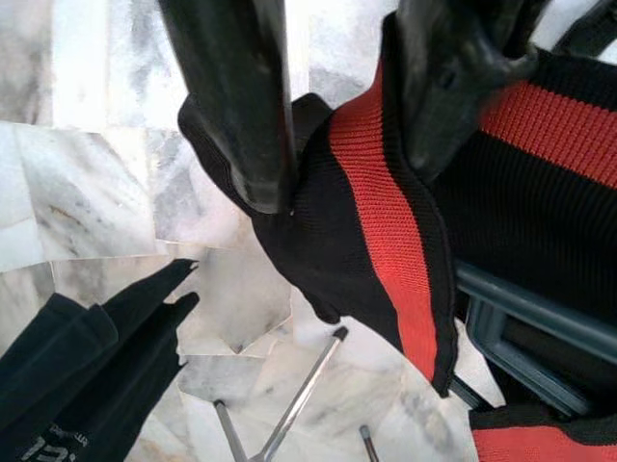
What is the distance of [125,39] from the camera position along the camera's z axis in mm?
765

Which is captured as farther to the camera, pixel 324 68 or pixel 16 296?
pixel 16 296

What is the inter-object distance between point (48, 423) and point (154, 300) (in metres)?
0.24

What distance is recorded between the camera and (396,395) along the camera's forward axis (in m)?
1.02

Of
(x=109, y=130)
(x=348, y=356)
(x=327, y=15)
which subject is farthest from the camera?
(x=348, y=356)

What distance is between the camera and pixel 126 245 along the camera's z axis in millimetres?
947

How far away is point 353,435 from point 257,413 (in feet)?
0.93

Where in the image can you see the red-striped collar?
[386, 220]

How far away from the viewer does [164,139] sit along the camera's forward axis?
831 mm

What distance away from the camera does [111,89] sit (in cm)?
80.4

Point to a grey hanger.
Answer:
(524,327)

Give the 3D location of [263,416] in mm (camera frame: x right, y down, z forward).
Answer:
(-131, 524, 1117)

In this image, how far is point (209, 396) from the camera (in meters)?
1.11

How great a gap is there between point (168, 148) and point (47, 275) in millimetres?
524

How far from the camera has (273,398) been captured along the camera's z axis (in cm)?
108.5

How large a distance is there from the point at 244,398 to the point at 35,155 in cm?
82.2

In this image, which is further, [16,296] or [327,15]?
[16,296]

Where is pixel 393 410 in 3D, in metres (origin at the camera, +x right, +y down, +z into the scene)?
(0.233, 0.476, 1.047)

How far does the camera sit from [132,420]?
2.090 ft
